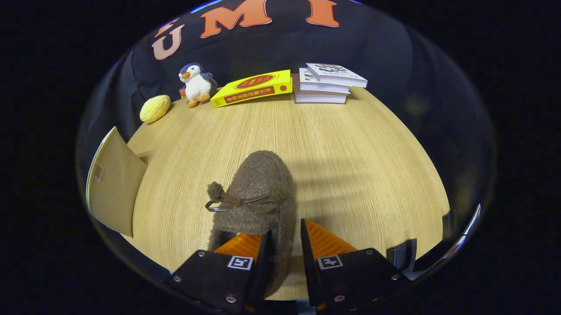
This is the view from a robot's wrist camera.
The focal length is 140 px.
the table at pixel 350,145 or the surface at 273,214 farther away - The table at pixel 350,145.
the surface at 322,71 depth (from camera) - 0.344 m.
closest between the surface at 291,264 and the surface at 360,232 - The surface at 291,264.
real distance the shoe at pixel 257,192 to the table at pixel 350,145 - 0.216 m.
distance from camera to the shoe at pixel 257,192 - 0.139 m.
